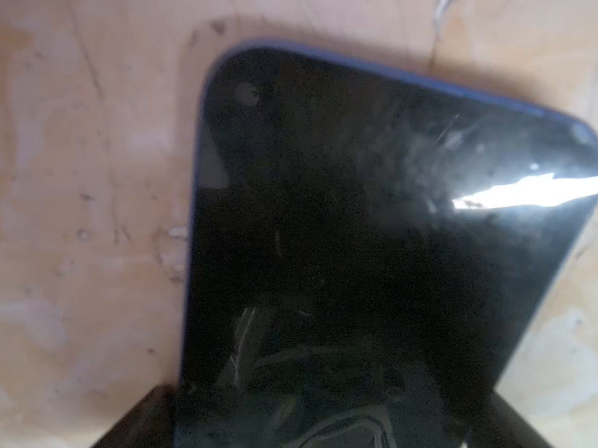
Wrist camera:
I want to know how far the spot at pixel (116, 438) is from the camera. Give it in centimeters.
Looks like 8.1 centimeters.

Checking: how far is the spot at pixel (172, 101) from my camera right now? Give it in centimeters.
It's roughly 6.9 centimeters from the lens.

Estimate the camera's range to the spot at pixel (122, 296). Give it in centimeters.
I'd estimate 8.8 centimeters.

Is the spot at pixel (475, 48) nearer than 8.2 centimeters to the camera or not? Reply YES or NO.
YES

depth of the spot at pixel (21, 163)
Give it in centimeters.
7.6 centimeters or so.

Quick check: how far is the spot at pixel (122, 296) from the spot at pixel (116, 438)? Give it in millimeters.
About 28 millimeters, straight-line.

